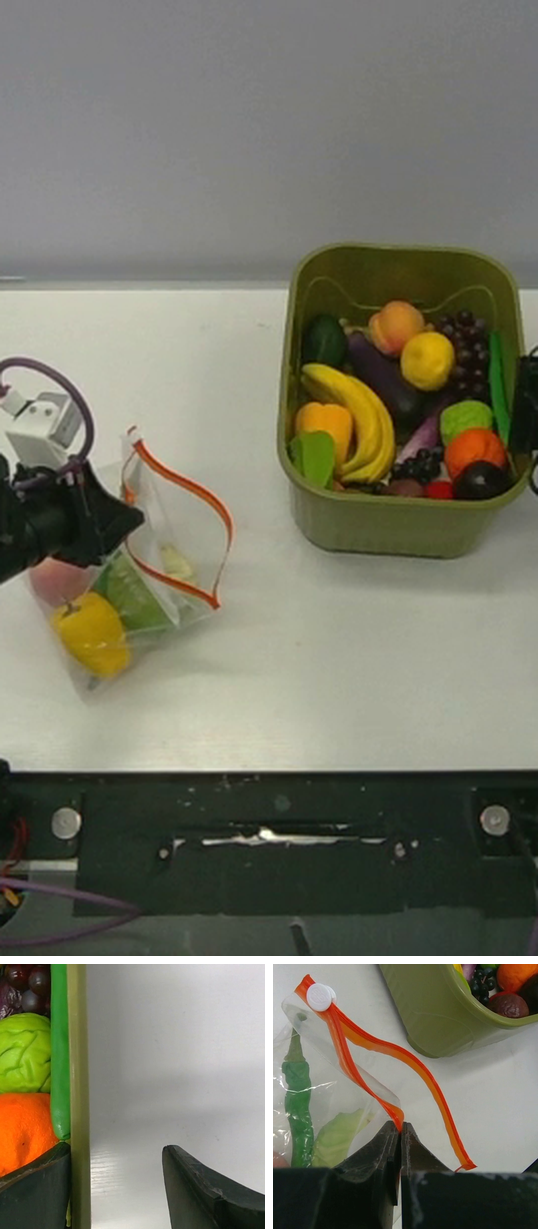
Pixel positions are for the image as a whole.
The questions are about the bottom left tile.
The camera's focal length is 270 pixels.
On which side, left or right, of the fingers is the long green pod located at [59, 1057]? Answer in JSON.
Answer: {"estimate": "left"}
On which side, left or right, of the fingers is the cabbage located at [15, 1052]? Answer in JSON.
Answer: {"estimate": "left"}
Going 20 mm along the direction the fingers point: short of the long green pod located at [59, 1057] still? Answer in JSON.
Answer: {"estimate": true}
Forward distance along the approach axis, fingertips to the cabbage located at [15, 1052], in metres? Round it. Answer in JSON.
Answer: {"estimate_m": 0.06}
